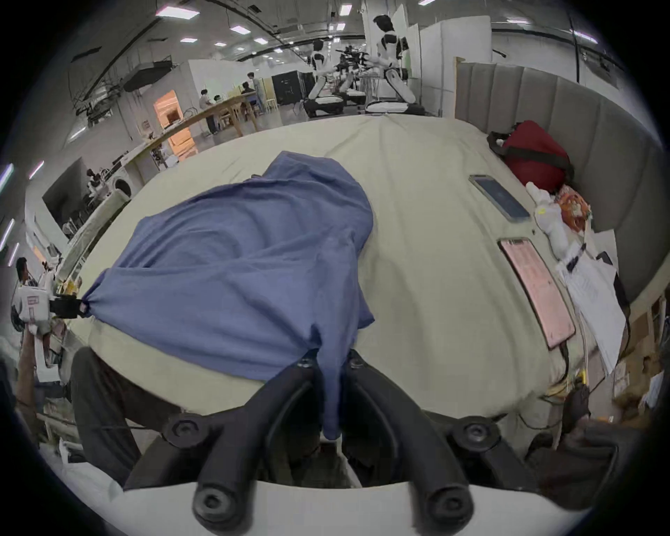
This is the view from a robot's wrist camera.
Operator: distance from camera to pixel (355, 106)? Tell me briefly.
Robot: The z-distance from the camera to pixel (355, 106) is 325.6 centimeters.
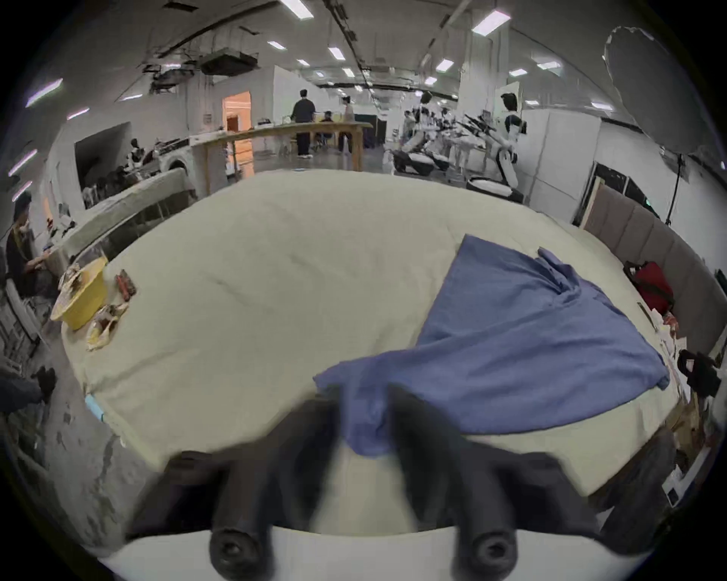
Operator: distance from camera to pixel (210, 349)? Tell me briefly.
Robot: The z-distance from the camera to pixel (210, 349) is 19.2 centimeters.
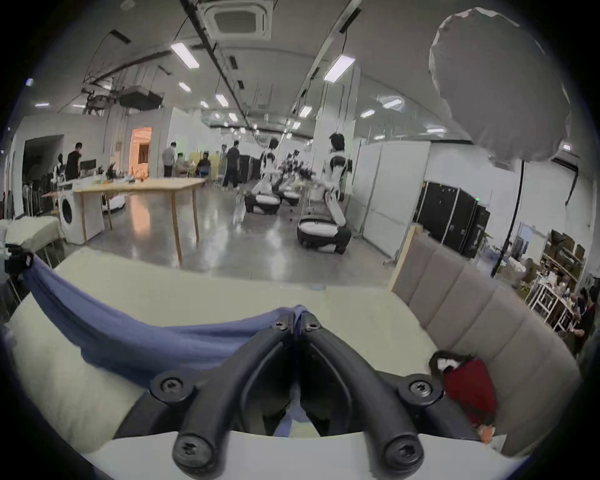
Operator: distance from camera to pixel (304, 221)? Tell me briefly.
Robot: The z-distance from the camera to pixel (304, 221) is 235.1 centimeters.
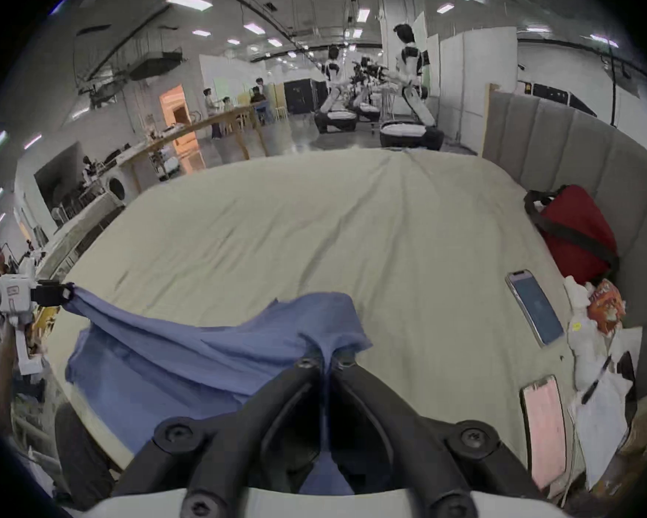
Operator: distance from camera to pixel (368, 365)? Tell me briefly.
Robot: The z-distance from the camera to pixel (368, 365) is 22.2 centimeters.
